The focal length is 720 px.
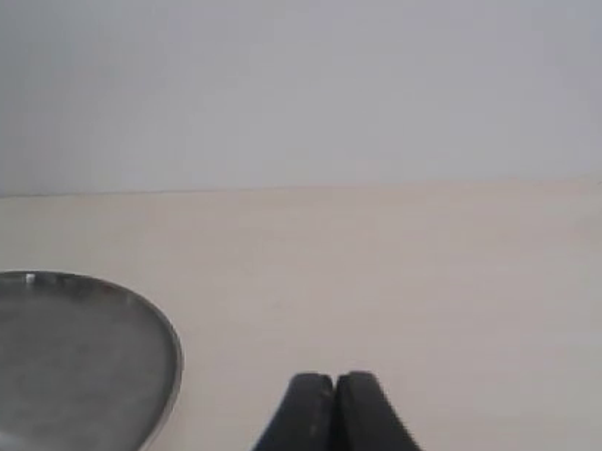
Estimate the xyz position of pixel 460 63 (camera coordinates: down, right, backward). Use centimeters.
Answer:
(-15.7, 15.5, -69.6)

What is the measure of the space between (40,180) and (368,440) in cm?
72.7

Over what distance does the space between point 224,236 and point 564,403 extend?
0.323m

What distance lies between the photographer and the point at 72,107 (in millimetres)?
720

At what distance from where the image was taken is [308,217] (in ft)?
2.226

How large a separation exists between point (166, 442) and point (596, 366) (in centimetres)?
28.1

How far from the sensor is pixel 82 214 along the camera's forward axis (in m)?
0.698

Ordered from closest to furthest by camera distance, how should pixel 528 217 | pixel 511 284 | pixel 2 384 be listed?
1. pixel 2 384
2. pixel 511 284
3. pixel 528 217

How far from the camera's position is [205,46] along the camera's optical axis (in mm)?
689

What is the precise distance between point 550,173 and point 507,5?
0.188 metres

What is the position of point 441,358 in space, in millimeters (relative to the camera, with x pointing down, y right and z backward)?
(90, 95, -485)

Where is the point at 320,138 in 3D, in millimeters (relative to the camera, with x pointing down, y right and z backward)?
(-89, 19, -735)

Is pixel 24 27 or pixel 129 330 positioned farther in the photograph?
pixel 24 27

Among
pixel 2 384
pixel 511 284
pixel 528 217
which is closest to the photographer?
pixel 2 384

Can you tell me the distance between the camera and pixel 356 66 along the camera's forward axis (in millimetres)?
698

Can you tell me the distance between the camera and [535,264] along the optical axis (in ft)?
1.953

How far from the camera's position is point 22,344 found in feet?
1.709

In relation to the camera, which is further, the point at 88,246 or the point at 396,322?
the point at 88,246

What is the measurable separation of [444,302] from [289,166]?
0.267 meters

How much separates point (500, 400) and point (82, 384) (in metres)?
0.268

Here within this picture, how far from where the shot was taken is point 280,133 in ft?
2.401

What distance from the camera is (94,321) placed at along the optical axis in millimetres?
542
